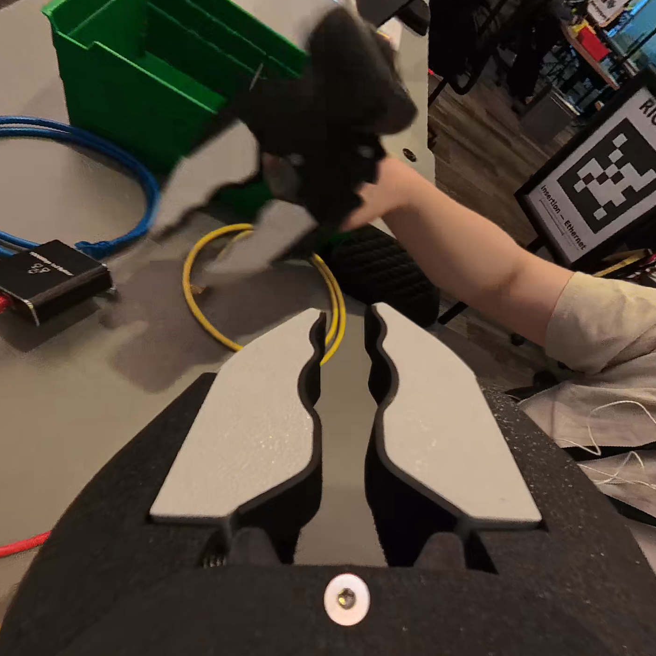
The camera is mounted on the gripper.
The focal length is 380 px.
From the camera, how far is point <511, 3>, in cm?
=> Estimated at 169.4 cm.
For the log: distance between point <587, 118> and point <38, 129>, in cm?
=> I'd say 635.7 cm.
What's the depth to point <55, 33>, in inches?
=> I'd say 12.1 in.
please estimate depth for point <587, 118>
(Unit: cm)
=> 482.5 cm, roughly.
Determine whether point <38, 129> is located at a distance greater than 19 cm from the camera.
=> Yes
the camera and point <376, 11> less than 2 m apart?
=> Yes
